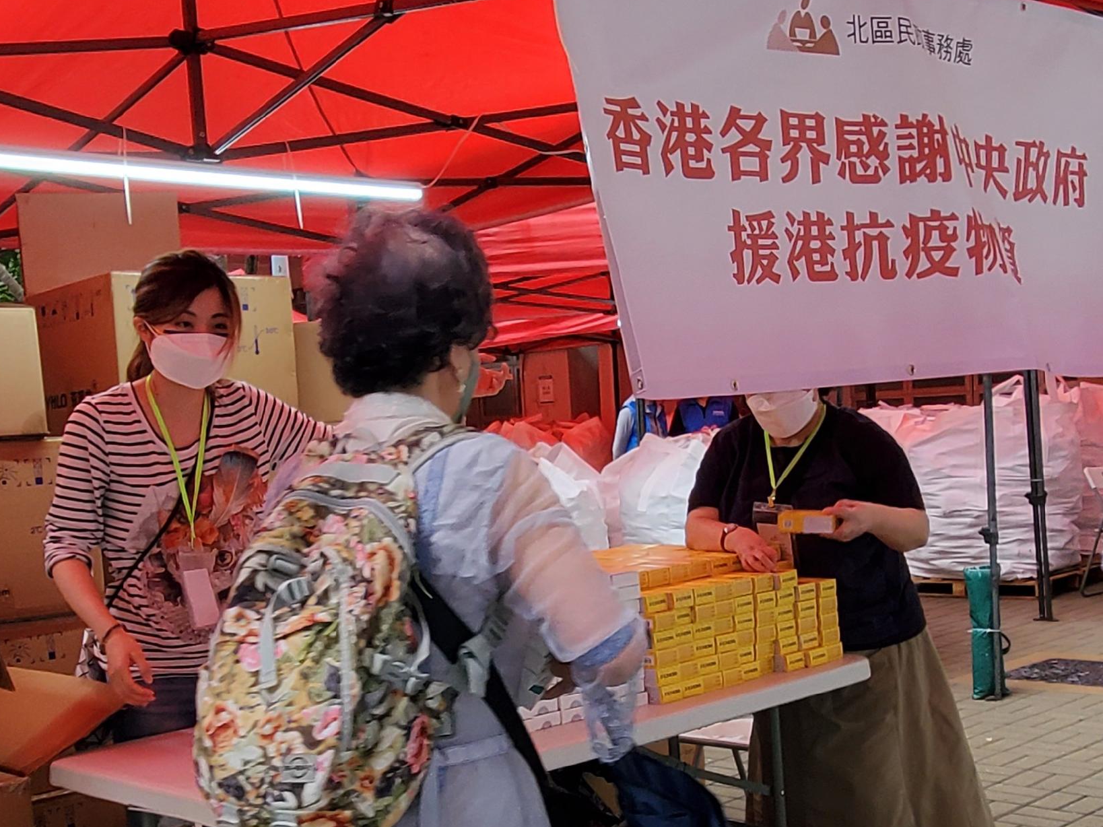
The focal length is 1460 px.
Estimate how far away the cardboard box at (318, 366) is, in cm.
496.9
